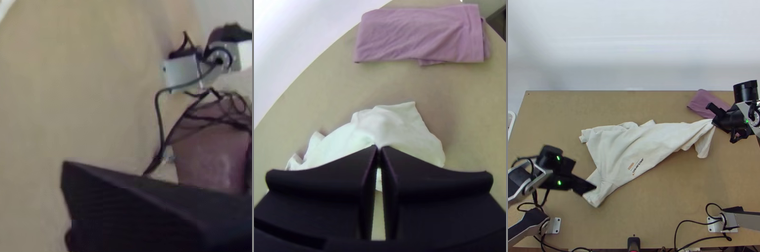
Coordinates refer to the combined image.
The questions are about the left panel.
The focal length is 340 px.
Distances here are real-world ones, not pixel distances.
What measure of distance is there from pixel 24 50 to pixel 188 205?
273mm

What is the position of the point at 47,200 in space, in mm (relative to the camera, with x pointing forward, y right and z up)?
(321, -73, -73)

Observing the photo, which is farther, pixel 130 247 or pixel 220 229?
pixel 130 247

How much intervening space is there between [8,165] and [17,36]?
119 mm

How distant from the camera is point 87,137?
0.380 m

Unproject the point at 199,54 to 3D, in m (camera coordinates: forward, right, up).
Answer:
(0.549, 0.128, 0.111)

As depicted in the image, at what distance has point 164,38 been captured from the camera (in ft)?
1.938

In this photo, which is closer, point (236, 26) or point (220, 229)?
point (220, 229)

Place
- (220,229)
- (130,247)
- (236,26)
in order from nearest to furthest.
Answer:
(220,229) → (130,247) → (236,26)

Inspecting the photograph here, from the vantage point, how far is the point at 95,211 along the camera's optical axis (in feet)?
0.297

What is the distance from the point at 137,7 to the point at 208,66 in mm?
150

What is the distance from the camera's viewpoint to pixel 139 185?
0.261 ft

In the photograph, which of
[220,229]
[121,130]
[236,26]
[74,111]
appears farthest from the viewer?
[236,26]

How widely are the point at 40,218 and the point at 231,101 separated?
859mm

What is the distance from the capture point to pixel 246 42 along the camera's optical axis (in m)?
0.528

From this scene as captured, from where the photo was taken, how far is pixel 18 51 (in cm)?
29.5

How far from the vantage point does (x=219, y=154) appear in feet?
3.273

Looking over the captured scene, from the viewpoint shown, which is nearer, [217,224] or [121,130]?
[217,224]

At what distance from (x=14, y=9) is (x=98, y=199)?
259 millimetres

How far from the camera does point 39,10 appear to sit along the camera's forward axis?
12.71 inches

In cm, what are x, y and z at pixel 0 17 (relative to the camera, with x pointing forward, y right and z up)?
(26.8, -10.6, 9.5)

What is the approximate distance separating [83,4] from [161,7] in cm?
25.0

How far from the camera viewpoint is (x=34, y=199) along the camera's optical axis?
307mm
